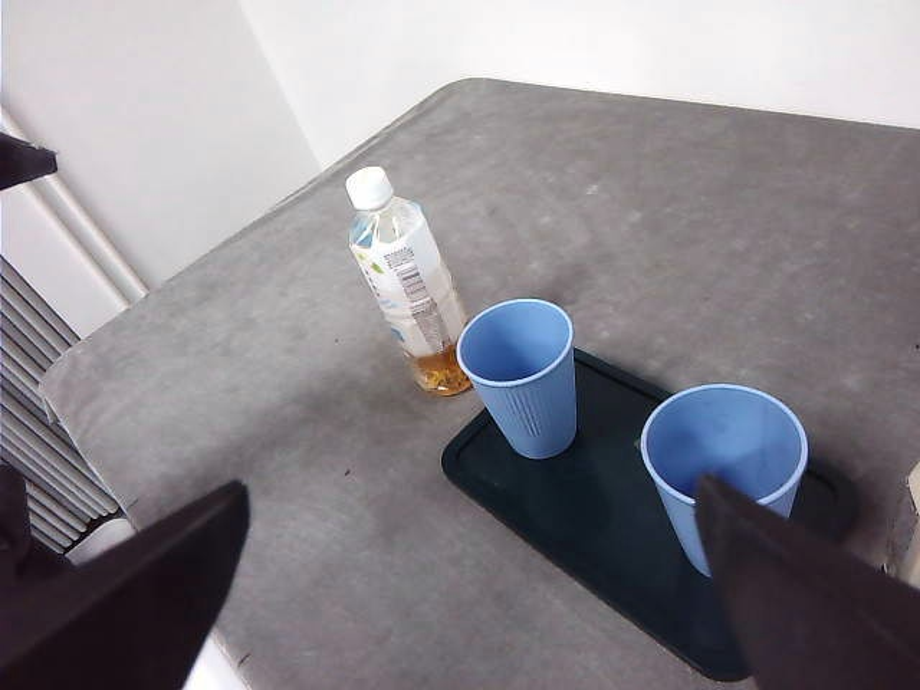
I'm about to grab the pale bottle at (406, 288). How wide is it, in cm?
6.1 centimeters
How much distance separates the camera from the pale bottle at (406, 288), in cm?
48.6 centimeters
